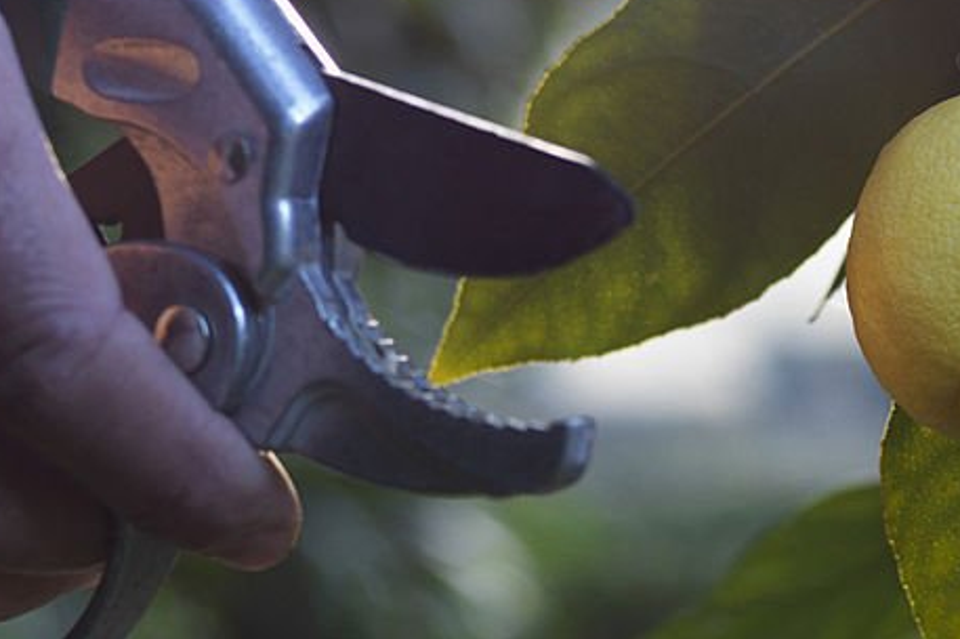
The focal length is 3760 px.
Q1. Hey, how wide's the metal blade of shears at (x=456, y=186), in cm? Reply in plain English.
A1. The real-world width of the metal blade of shears at (x=456, y=186) is close to 2.7 centimeters.

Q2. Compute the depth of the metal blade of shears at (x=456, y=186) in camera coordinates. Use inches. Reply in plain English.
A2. From where the picture was taken, the metal blade of shears at (x=456, y=186) is about 25.1 inches away.

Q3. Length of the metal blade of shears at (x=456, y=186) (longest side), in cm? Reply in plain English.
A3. Measured along its longest side, the metal blade of shears at (x=456, y=186) is about 5.1 centimeters.

